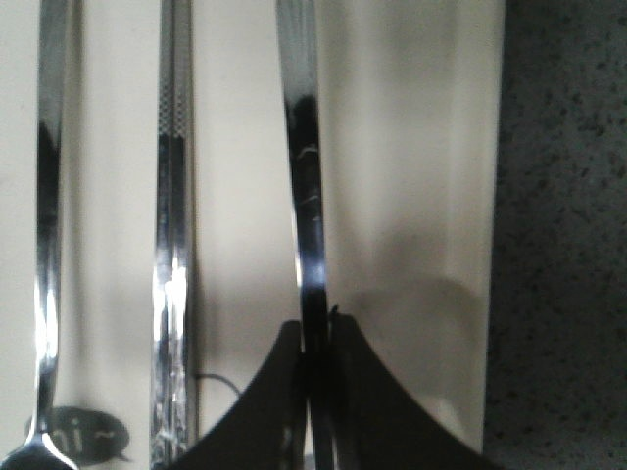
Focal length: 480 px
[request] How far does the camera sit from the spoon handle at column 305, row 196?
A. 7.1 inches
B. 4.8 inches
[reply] B
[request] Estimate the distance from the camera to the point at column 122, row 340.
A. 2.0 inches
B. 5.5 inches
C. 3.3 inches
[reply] B
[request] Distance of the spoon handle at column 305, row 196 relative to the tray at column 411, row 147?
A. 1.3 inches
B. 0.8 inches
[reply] A
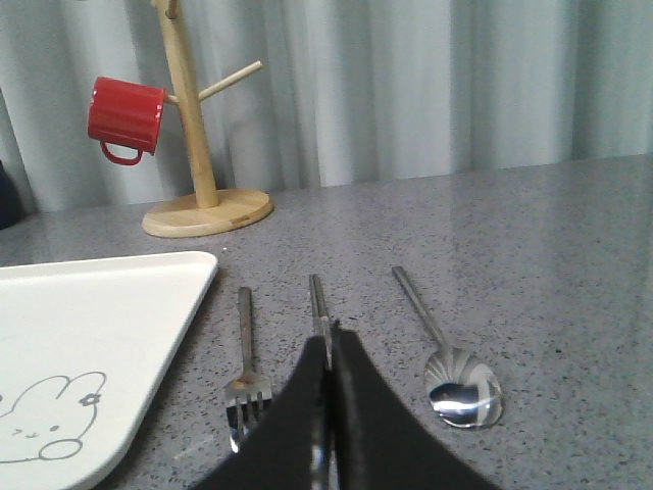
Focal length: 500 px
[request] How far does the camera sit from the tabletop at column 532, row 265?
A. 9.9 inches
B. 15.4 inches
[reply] B
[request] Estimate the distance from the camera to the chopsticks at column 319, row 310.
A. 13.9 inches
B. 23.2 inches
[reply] A
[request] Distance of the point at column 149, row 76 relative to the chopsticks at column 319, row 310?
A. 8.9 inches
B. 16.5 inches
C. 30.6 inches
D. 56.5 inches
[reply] B
